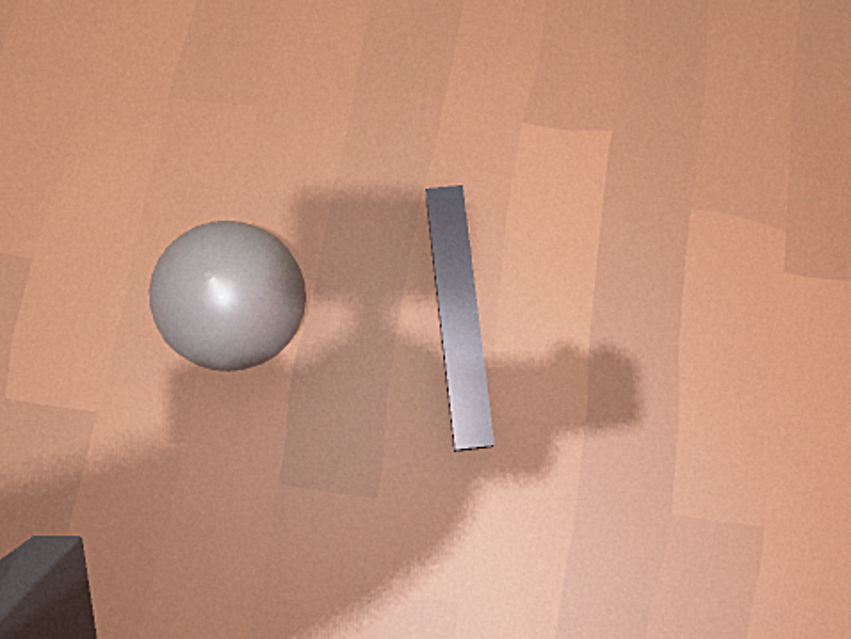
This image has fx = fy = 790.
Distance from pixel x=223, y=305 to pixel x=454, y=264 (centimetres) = 11.0
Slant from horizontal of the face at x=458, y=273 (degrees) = 0
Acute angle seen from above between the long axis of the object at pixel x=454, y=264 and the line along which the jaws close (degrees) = 84
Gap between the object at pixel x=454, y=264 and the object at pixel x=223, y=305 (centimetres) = 6.0
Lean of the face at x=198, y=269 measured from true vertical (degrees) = 81
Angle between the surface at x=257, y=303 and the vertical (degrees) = 51
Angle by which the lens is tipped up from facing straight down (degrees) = 13
